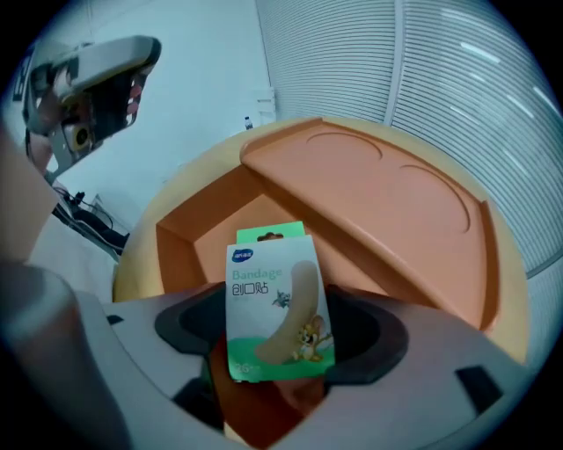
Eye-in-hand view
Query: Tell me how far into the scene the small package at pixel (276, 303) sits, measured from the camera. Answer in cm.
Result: approximately 6.9 centimeters
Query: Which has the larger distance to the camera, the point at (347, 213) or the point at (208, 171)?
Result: the point at (208, 171)
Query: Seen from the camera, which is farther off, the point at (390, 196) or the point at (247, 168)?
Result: the point at (247, 168)
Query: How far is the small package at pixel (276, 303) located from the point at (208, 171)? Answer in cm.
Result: approximately 30.0 centimeters
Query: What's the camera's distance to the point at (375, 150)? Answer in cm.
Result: approximately 11.8 centimeters
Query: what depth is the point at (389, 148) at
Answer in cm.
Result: approximately 11.8 centimeters
